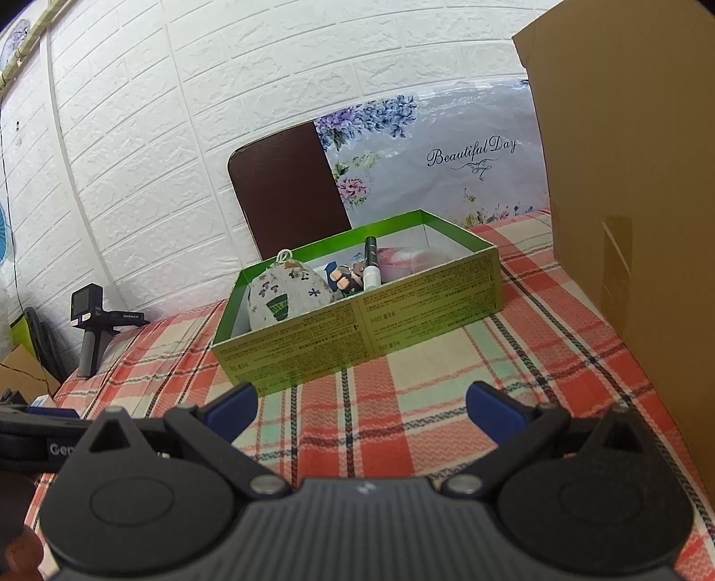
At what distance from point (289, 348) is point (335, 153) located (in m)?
0.342

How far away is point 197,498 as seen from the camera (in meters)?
0.047

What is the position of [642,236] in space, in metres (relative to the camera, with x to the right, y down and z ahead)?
(0.182, -0.048, 0.158)

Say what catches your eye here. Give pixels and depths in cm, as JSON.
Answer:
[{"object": "tall cardboard panel", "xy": [626, 179], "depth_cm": 15.9}]

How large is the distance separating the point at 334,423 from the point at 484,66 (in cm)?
59.2

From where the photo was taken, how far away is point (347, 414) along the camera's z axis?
251mm

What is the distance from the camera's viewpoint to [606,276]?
22.6 centimetres

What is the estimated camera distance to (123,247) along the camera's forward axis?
21.34 inches

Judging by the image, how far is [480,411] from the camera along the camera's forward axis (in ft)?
0.388

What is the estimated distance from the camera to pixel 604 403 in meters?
0.176

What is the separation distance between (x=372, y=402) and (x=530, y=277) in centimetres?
22.9

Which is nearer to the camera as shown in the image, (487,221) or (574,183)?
(574,183)

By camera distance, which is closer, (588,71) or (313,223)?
(588,71)

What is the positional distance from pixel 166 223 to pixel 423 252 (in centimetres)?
48.1

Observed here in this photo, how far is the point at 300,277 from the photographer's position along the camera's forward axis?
329mm

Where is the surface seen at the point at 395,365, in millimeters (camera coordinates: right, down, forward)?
(26, 49, 286)

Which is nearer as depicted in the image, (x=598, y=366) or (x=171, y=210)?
(x=598, y=366)

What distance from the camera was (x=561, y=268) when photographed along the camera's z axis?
33.6cm
